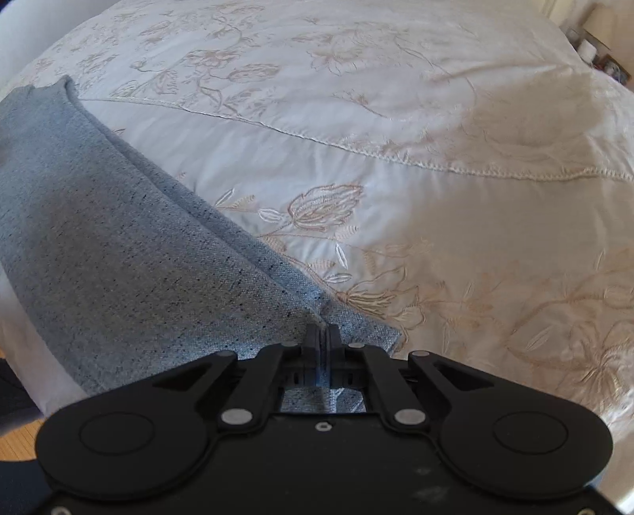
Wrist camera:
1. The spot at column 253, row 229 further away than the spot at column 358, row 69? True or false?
False
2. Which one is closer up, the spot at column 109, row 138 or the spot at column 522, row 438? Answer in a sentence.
Pretty sure it's the spot at column 522, row 438.
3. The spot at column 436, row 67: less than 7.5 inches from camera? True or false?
False
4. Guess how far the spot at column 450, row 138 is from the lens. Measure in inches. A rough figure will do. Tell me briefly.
Approximately 10 inches.
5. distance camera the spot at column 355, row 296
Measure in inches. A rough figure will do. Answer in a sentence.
That's 7 inches.
